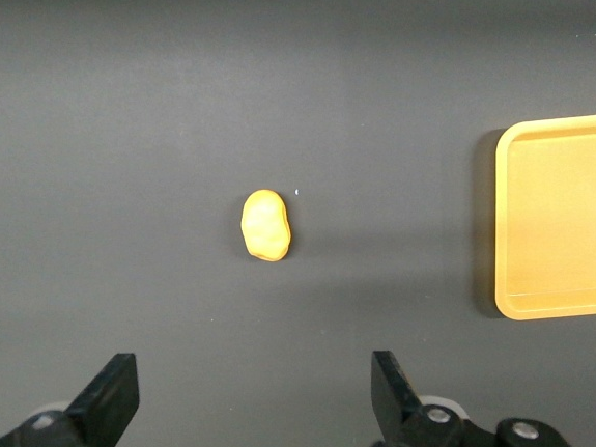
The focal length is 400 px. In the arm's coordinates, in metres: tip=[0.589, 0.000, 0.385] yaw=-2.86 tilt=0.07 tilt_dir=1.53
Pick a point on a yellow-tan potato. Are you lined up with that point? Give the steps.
Yellow-tan potato: at (265, 225)
Spot straight below the gripper: (279, 232)
Error right in the image ≈ -0.017 m
Error up in the image ≈ 0.010 m
Image right, in the arm's axes = (cos(yaw), sin(yaw)) = (cos(-2.86), sin(-2.86)) = (-0.961, -0.278)
Image up, in the arm's axes = (-sin(yaw), cos(yaw)) = (0.278, -0.961)
Move = error right × image right + error up × image up = -0.017 × (-0.961, -0.278) + 0.010 × (0.278, -0.961) = (0.019, -0.005) m
New position = tip + move = (0.589, 0.000) + (0.019, -0.005) = (0.608, -0.005) m
Distance to move = √(0.019² + (-0.005)²) = 0.01965 m
Lined up (within 0.02 m)? 0.01965 < 0.02, so yes
